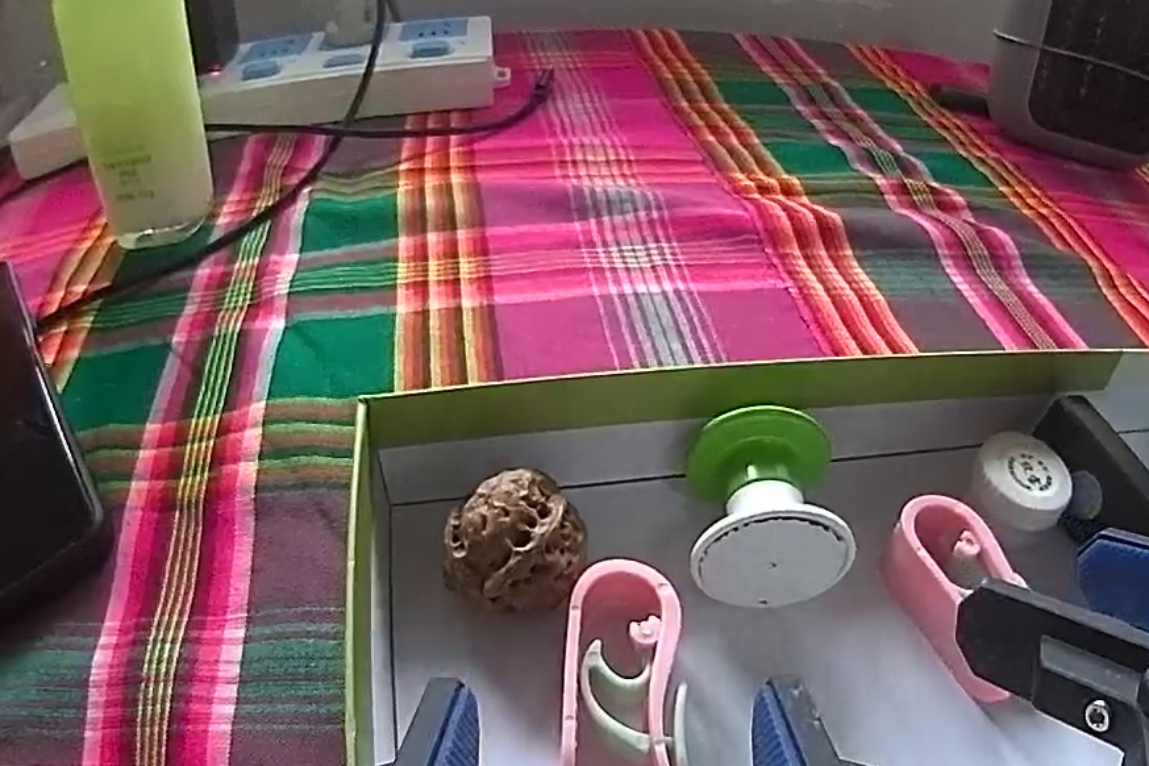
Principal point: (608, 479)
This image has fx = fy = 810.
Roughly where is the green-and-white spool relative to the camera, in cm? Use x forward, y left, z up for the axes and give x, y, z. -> [15.3, -2.9, -0.5]
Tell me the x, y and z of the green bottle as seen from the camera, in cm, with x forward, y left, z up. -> [21.2, 16.4, 15.3]
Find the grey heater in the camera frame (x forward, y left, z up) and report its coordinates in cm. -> [31.8, -25.0, 23.5]
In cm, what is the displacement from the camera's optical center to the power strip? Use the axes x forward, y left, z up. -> [32.8, 8.0, 19.3]
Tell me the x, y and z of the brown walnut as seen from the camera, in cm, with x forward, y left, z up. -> [15.4, 2.1, -1.0]
